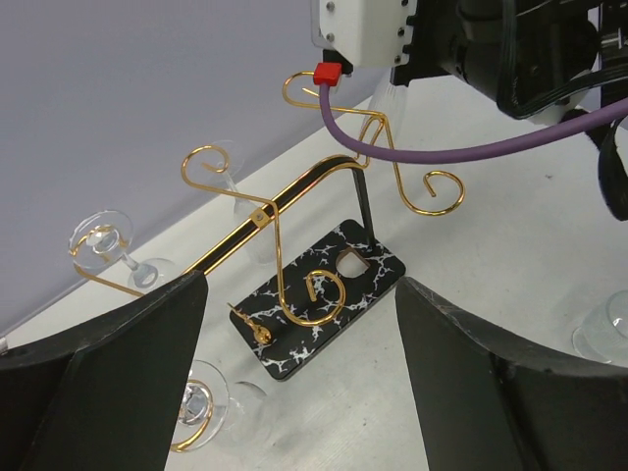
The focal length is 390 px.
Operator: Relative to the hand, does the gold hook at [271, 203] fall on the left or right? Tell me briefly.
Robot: To bring the tool in line with the gold hook at [271, 203], nudge it left.
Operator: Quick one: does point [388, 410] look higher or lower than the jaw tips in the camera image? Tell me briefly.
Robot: Point [388, 410] is lower in the camera image.
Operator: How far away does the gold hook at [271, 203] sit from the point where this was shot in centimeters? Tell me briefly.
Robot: The gold hook at [271, 203] appears at a camera distance of 38.0 cm.
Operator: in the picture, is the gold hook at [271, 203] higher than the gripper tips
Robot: Yes.
